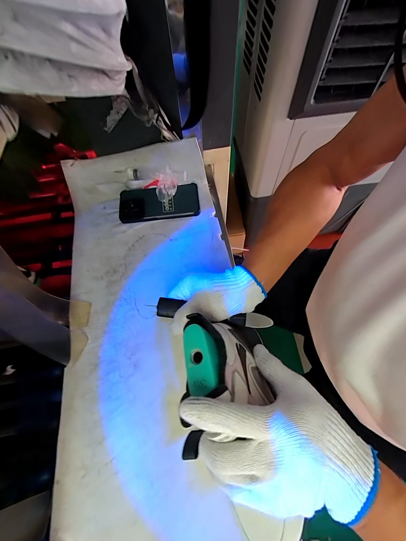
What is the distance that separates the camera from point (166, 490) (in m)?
0.29

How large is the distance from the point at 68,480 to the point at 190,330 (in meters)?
0.27

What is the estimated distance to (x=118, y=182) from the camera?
505 mm

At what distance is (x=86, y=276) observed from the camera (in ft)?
1.40

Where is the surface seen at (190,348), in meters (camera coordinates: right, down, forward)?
(-0.013, 0.083, 0.244)

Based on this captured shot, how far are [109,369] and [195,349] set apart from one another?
0.624 feet

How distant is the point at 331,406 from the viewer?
0.24 m

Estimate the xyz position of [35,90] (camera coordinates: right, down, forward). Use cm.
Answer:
(-14.6, -15.8, 20.0)

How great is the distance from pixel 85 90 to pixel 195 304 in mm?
260

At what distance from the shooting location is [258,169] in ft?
2.37

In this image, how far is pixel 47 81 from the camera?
0.21 metres

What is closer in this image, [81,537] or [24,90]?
[24,90]

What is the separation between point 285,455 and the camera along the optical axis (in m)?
0.20

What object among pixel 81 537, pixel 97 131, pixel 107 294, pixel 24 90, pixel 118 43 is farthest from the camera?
pixel 97 131

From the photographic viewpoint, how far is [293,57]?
0.46 metres

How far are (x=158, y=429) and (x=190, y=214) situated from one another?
0.37 meters

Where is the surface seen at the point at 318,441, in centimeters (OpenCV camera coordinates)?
(10.6, 15.6, 21.0)

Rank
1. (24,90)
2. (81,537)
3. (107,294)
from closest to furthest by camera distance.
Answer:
(24,90) → (81,537) → (107,294)

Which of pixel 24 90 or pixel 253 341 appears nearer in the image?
pixel 24 90

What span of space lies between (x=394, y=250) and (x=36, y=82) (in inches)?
13.74

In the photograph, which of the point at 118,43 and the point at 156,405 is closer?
the point at 118,43

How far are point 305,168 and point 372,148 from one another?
9.6 centimetres

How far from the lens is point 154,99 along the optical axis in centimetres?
37.0
